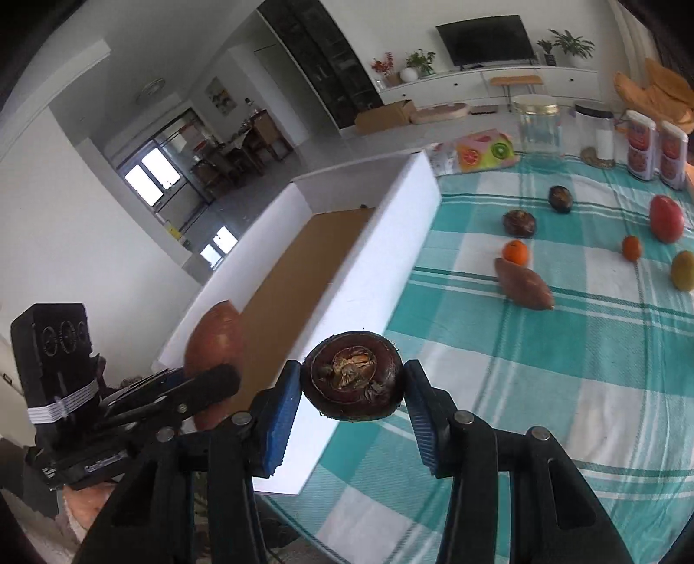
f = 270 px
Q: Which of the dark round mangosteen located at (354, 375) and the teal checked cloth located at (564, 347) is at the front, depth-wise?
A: the dark round mangosteen
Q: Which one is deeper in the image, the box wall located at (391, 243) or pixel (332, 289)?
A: the box wall located at (391, 243)
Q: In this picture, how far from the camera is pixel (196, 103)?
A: 3460 mm
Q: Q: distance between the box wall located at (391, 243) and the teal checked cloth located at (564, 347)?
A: 224 mm
